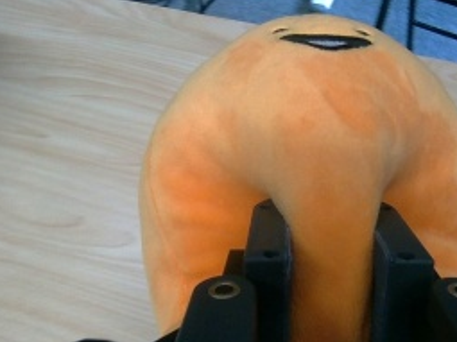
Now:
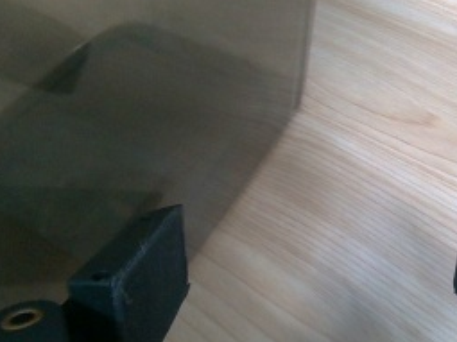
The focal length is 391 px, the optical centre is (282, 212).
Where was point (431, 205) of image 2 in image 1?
[74, 278]
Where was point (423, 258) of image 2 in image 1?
[67, 313]
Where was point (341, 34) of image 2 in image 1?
[24, 172]
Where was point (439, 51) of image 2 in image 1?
[90, 168]
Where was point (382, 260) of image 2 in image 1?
[42, 323]
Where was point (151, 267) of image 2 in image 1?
on the gripper
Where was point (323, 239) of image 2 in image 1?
[6, 322]
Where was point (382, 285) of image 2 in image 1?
[41, 338]
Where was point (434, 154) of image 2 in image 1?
[79, 244]
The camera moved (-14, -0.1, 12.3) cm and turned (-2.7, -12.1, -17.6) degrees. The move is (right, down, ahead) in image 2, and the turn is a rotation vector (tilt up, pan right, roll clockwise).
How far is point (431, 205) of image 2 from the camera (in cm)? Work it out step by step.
Match in image 1: (74, 278)
Lens distortion: small
Without the rotation = (74, 278) rotated by (2.7, 12.1, 17.6) degrees = (164, 206)
Disparity in x = 164 - 431 = -267 px
Pixels from centre = 164 - 282 = -118 px
Depth = (focal length * move right - pixels from centre * move ahead) / disparity = (391 * (-14) - (-118) * 12.3) / (-267) = (-5474 - (-1451.4)) / (-267) = -4022.6 / (-267) = 15.1 cm
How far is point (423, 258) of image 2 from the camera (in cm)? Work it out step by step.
Match in image 1: (67, 313)
Lens distortion: small
Without the rotation = (67, 313) rotated by (2.7, 12.1, 17.6) degrees = (150, 235)
Disparity in x = 150 - 423 = -273 px
Pixels from centre = 150 - 282 = -132 px
Depth = (focal length * move right - pixels from centre * move ahead) / disparity = (391 * (-14) - (-132) * 12.3) / (-273) = (-5474 - (-1623.6)) / (-273) = -3850.4 / (-273) = 14.1 cm
